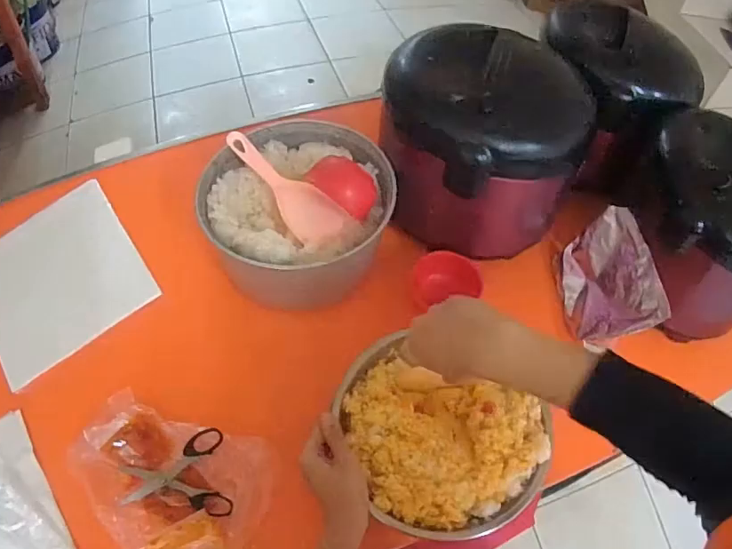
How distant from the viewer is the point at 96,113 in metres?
2.188

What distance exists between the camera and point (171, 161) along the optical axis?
32.07 inches

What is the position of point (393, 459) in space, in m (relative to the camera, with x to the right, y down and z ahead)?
(0.029, 0.185, 0.526)

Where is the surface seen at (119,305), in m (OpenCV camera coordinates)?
(-0.332, 0.037, 0.682)

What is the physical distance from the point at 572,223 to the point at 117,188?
702 mm

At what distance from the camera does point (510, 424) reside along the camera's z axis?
0.537 metres

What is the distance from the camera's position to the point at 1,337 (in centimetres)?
65.6

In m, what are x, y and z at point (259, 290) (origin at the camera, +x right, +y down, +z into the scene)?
(-0.138, 0.020, 0.698)

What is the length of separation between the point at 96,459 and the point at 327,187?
16.28 inches

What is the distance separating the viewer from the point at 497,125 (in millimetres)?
602

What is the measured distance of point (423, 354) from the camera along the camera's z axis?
430 mm

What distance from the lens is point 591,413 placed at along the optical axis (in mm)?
355

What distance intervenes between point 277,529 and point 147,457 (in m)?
0.175

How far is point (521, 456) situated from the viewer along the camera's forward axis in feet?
1.722

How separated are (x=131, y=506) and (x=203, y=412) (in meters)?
0.142

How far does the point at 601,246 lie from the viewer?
0.682 metres
